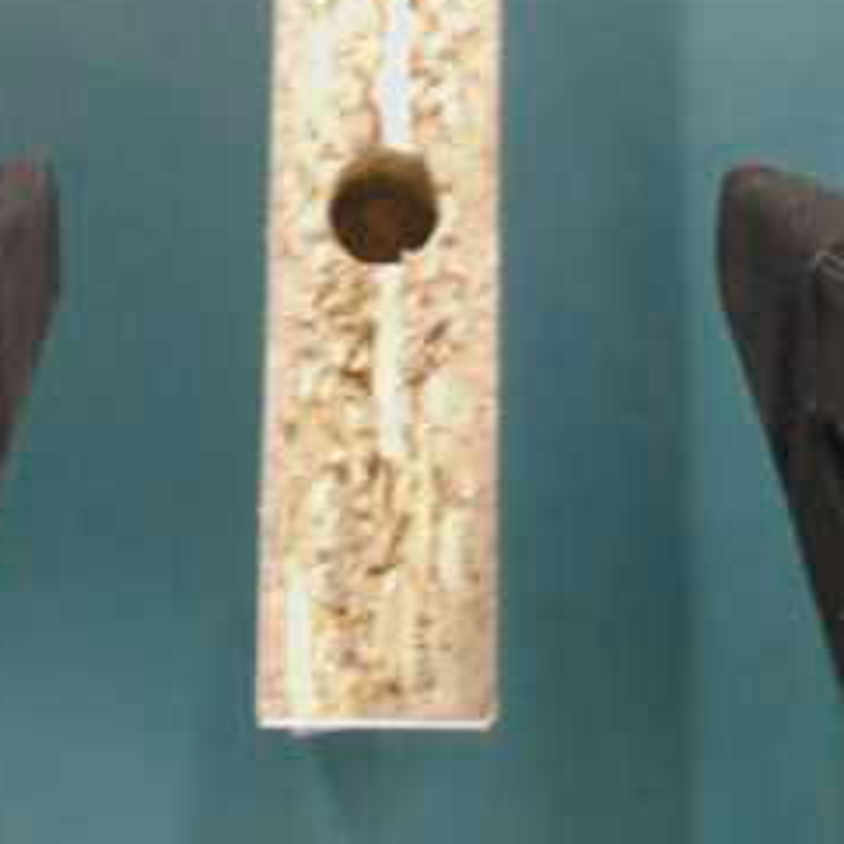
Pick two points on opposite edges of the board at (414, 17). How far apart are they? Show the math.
Real size: about 1.6 cm
Edges: (274, 16), (498, 18)
Apparent size = sqrt((498 - 274)^2 + (18 - 16)^2) = 224 px
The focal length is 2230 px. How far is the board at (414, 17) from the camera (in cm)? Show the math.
Depth = focal length * real size / apparent size = 2230 * 1.6 / 224 = 15.9 cm
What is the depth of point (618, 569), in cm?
19.9
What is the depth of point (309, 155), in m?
0.154
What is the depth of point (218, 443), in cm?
20.2
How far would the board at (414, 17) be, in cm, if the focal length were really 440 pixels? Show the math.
Depth = focal length * real size / apparent size = 440 * 1.6 / 224 = 3.1 cm
